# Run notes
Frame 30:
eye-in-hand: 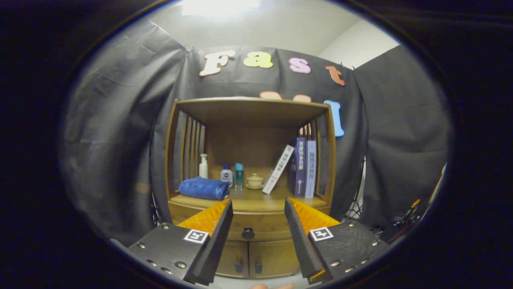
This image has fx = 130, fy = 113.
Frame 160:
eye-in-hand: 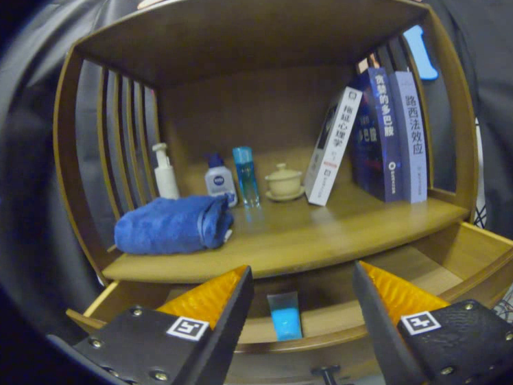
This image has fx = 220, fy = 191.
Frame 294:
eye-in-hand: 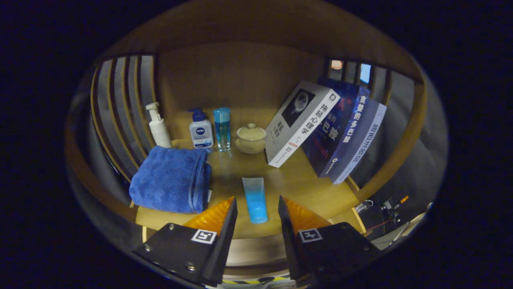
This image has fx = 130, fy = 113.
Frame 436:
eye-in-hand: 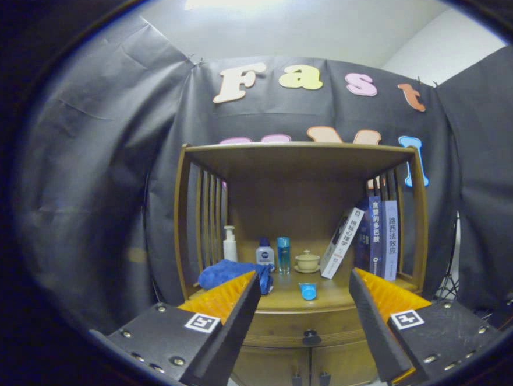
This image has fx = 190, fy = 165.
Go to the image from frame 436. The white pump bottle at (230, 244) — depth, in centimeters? Around 60.2 cm.
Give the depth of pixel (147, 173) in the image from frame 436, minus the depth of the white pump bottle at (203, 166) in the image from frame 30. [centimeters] 12.7 cm.
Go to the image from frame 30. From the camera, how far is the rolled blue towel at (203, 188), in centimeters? Around 40.8 cm.
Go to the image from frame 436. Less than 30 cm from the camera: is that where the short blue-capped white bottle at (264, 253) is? No.
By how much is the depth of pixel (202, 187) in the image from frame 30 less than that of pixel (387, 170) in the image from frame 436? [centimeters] 6.6 cm.
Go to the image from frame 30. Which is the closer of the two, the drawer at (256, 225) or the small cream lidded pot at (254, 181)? The drawer.
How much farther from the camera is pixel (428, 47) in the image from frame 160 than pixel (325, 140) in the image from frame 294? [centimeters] 20.6 cm.
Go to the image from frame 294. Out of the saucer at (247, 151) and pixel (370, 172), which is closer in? Pixel (370, 172).
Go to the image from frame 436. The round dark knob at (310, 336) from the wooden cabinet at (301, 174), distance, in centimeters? Around 53.7 cm.
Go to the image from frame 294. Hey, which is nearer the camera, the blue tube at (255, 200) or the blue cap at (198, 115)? The blue tube.
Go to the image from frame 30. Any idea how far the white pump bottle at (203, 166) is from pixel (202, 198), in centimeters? Around 23.4 cm.
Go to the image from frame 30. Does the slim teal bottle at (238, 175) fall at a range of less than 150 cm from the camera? Yes.
